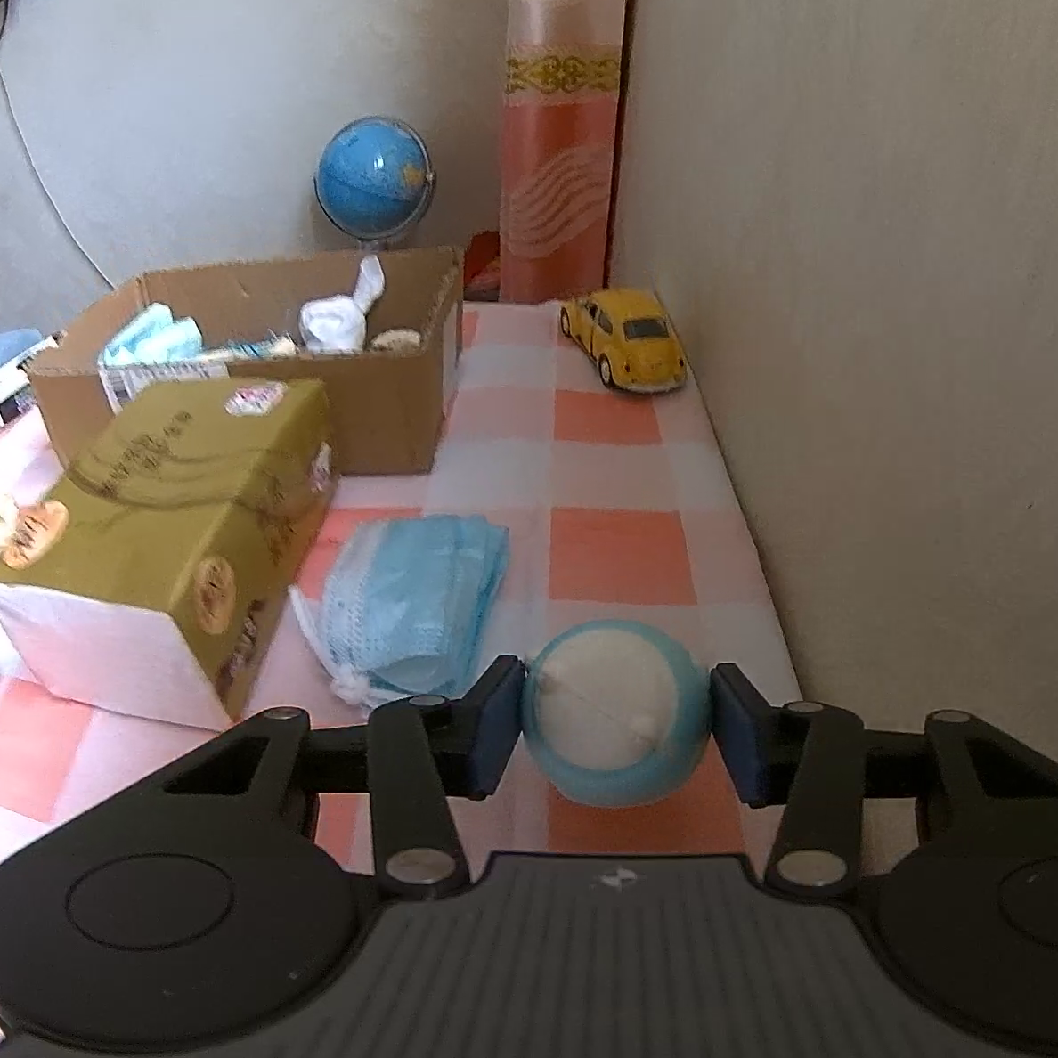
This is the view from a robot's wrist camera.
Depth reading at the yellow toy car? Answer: 37.0 cm
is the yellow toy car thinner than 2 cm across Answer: No
